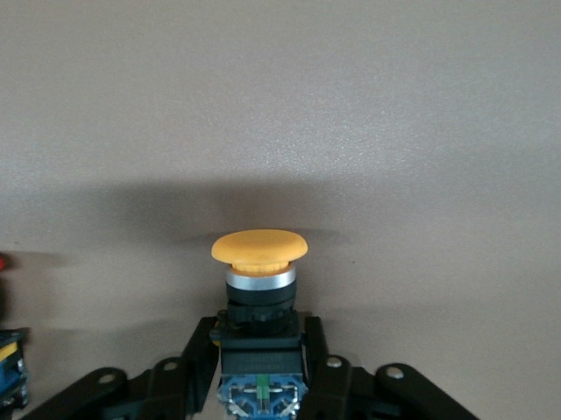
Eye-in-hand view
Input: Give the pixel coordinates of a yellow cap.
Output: column 259, row 248
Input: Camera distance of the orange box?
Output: no orange box in this image
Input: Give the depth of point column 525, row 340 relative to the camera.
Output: 17.1 cm
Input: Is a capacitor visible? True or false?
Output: false
